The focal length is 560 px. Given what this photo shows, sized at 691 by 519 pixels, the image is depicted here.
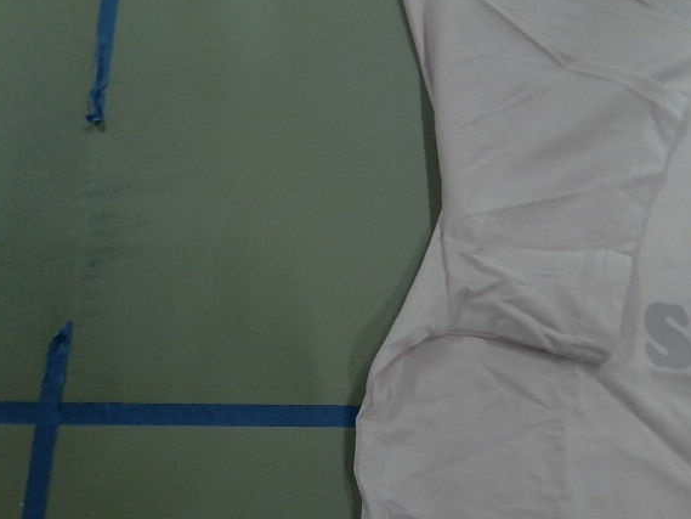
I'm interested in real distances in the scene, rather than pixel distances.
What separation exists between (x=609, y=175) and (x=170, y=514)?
284 millimetres

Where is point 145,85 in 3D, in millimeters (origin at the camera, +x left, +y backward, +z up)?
(109, -312, 95)

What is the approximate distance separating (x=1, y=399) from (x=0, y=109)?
0.496 feet

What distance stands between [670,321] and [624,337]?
0.028 meters

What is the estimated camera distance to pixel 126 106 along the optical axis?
1.010 ft

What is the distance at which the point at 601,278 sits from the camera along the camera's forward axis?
0.294 m

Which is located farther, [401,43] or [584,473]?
[401,43]

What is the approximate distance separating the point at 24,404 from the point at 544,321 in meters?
0.251

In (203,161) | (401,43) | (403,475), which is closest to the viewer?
(403,475)

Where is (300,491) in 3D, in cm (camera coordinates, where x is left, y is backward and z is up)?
(2.0, -25.4, -10.5)

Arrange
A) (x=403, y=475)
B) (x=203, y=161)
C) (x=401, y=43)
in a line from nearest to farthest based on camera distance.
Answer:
(x=403, y=475)
(x=203, y=161)
(x=401, y=43)

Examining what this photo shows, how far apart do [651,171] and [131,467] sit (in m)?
0.311

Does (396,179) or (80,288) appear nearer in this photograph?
(80,288)

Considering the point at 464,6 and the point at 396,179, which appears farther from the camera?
the point at 464,6

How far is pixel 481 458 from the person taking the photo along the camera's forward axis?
26.2 cm

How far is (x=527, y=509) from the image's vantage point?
0.257m

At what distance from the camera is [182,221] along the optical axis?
290mm

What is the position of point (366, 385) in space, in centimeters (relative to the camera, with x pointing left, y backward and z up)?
(-1.0, -26.4, -5.9)

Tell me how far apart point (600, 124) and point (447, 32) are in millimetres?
105

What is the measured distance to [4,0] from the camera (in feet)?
1.061

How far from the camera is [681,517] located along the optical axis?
0.260 m

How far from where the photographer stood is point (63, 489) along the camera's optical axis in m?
0.248

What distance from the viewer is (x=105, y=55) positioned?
31.6cm
